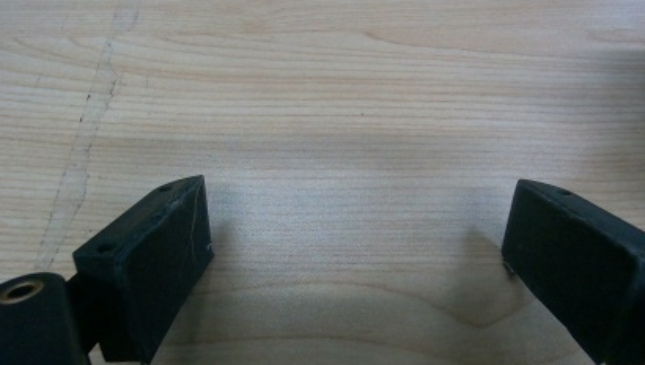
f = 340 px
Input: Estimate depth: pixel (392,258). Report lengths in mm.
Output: I'd estimate 101 millimeters.
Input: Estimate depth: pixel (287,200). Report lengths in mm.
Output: I'd estimate 110 millimeters.
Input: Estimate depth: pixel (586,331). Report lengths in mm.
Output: I'd estimate 64 millimeters.
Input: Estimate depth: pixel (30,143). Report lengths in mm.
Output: I'd estimate 120 millimeters.
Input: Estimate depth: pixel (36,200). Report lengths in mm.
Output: I'd estimate 111 millimeters.
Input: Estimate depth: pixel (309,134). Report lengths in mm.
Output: I'd estimate 120 millimeters.
